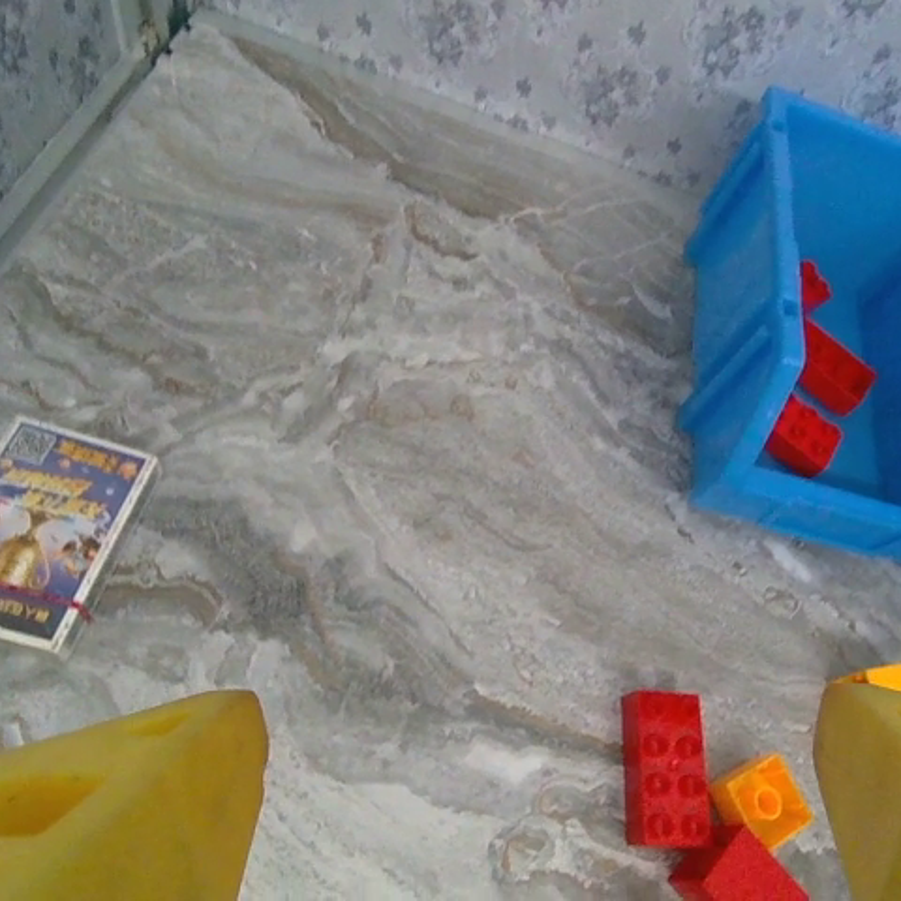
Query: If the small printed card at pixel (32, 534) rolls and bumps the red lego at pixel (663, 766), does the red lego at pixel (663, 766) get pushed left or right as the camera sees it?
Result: right
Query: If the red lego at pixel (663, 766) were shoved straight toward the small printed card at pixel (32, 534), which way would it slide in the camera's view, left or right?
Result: left
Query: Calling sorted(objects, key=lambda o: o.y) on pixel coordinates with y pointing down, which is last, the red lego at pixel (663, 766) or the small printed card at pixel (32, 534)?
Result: the red lego
